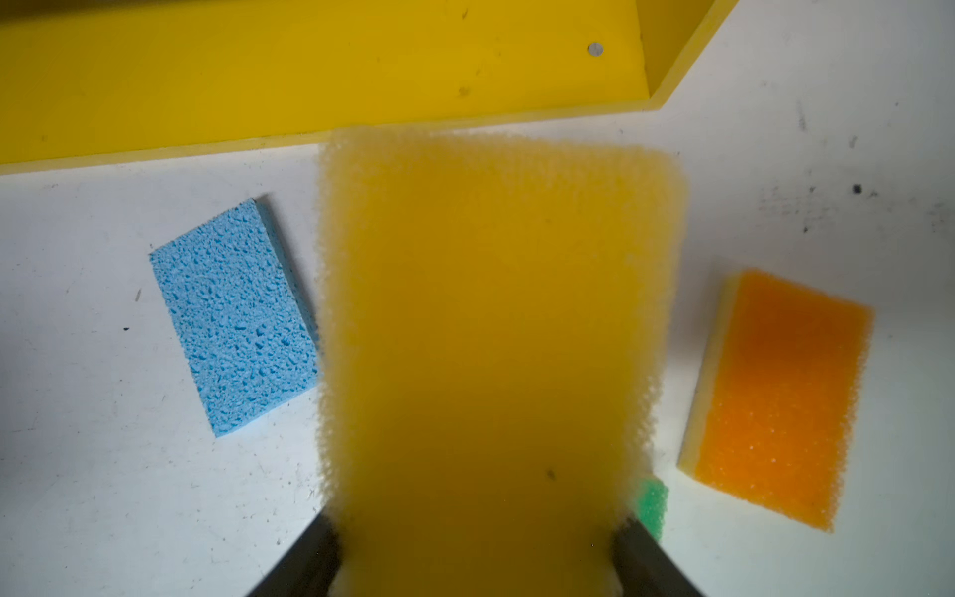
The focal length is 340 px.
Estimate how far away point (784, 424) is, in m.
0.18
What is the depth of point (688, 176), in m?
0.22
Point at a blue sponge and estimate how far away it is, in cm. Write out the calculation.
Position in the image: (243, 326)
Opposite edges: (201, 225), (275, 406)
Size in pixels = √((275 - 201)² + (406 - 225)²) = 196 px
True size ≈ 11.9 cm
Distance = focal length · true size / size in pixels = 340 · 11.9 / 196 = 20.6 cm
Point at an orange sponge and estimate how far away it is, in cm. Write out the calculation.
Position in the image: (774, 403)
Opposite edges: (753, 503), (806, 287)
Size in pixels = √((806 - 753)² + (503 - 287)²) = 222 px
True size ≈ 11.2 cm
Distance = focal length · true size / size in pixels = 340 · 11.2 / 222 = 17.2 cm
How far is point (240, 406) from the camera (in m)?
0.20
